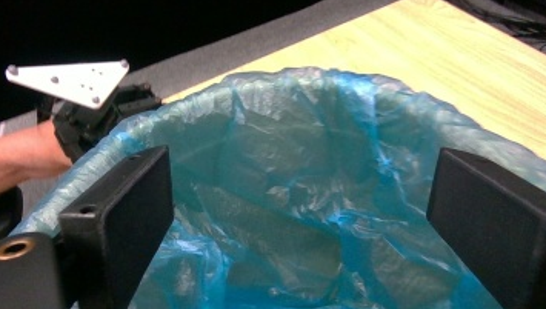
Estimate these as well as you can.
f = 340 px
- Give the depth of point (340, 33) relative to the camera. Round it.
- 21 inches.
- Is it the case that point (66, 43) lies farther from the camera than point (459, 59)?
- Yes.
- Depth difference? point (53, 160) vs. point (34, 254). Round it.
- 11 inches.
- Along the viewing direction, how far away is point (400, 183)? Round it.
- 6 inches.
